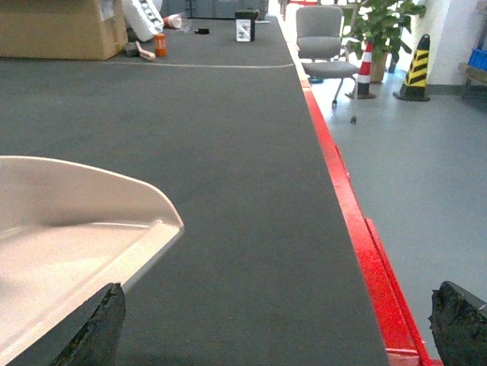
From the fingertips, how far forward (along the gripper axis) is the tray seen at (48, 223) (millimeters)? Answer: 179 millimeters.
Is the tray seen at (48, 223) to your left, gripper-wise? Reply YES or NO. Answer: YES.
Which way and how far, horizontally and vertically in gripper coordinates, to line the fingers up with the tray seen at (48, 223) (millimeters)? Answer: 169 millimeters to the left; 90 millimeters down.
